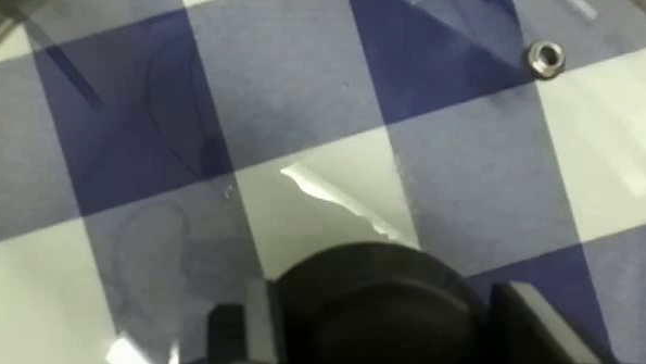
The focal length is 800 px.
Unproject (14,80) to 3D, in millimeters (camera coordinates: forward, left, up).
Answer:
(196, 77, 25)

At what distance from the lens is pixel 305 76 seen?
0.669 ft

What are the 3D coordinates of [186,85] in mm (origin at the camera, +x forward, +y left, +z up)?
(200, 35, 24)

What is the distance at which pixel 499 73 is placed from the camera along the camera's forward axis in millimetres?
210

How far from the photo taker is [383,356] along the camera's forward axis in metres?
0.15

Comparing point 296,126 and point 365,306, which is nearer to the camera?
point 365,306

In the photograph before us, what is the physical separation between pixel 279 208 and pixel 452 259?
46 millimetres

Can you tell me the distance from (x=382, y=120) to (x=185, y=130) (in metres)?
0.05

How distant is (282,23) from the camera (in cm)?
20.4

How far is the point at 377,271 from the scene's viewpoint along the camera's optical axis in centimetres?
16.0

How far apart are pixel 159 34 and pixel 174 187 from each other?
3.8 cm

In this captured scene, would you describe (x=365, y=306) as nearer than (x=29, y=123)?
Yes

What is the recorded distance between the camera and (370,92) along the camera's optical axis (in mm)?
206

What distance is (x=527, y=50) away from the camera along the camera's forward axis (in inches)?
8.30

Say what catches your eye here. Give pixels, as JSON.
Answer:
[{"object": "glass lid", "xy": [280, 59]}]

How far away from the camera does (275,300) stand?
0.504ft

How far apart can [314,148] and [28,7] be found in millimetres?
80

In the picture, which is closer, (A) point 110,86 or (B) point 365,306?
(B) point 365,306
